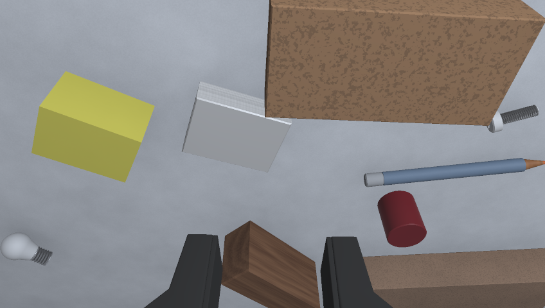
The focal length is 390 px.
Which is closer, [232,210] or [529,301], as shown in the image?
[232,210]

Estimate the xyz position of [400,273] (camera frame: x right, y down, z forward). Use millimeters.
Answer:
(123, 115, 372)

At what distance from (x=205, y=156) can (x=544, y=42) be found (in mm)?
225

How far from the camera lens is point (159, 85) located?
0.827 ft

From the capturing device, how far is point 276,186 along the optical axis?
0.32 meters

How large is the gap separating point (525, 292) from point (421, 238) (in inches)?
5.96

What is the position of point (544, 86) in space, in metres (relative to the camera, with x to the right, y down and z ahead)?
(0.181, -0.045, 0.258)

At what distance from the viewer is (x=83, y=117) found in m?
0.23

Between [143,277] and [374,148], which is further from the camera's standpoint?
[143,277]

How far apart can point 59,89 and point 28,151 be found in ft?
0.28

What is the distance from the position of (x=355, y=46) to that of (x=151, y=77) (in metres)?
0.13

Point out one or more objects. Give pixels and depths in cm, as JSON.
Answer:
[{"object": "block", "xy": [90, 127], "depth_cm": 22.5}, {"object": "bulb", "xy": [24, 249], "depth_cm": 34.0}, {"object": "box", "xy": [395, 58], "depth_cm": 20.5}, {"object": "pen", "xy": [450, 171], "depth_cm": 29.7}, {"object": "bolt", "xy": [511, 117], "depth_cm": 26.1}, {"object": "cylinder", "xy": [401, 219], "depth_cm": 30.1}]

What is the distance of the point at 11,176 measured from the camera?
30.5cm

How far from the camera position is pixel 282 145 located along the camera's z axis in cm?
28.8

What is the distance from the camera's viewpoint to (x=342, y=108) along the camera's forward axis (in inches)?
8.88

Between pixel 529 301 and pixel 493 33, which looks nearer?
pixel 493 33

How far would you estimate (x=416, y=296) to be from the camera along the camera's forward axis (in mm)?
372

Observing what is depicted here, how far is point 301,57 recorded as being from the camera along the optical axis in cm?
20.3
